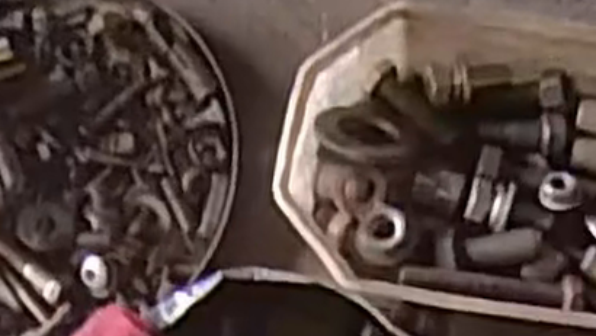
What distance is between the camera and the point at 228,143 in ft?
1.656

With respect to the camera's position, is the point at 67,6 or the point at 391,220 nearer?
the point at 391,220

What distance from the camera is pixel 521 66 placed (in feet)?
1.607

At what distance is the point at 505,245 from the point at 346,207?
0.068 metres

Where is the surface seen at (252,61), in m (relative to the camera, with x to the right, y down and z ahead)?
(-0.022, -0.051, 0.544)

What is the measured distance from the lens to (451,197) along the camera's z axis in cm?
46.5

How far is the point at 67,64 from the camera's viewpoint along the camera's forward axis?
519 millimetres

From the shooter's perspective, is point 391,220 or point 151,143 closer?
point 391,220

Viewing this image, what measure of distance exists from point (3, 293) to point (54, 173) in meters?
0.055

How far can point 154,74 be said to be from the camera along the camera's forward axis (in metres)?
0.515

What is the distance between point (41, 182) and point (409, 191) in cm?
16.1

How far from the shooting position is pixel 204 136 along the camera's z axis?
19.85 inches

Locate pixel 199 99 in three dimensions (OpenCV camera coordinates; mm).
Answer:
(-44, -31, 508)

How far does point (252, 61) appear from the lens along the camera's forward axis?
21.43 inches

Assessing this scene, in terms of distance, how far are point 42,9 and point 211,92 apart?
9.0 centimetres

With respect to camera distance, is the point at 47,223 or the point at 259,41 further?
the point at 259,41

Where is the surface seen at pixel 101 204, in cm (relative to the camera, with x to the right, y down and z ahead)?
(-8.5, 1.6, 49.7)

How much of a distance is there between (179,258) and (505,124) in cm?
15.3

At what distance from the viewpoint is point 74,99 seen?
51.2 cm

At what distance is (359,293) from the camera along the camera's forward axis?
1.442 feet

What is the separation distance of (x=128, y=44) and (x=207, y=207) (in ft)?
0.277
